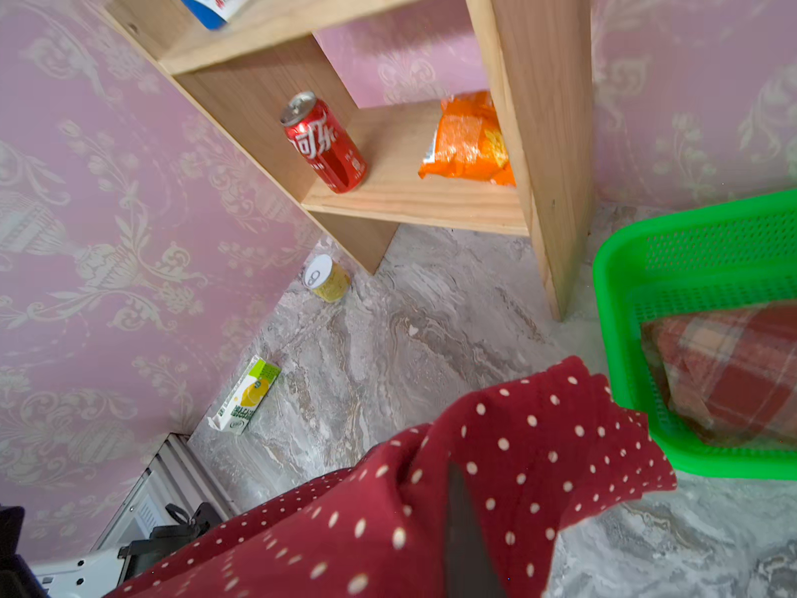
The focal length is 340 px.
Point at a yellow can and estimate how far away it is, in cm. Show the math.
Position in the image: (325, 277)
Endpoints: (309, 264), (345, 292)
Apparent span = √((345 − 309)² + (292 − 264)²) = 46 px
True span ≈ 9.2 cm
Depth = focal length × true span / apparent span = 340 × 9.2 / 46 = 68.0 cm
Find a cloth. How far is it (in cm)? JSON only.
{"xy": [783, 374], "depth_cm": 31.4}
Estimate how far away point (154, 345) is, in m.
0.670
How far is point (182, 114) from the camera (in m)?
0.616
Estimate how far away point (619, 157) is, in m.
0.498
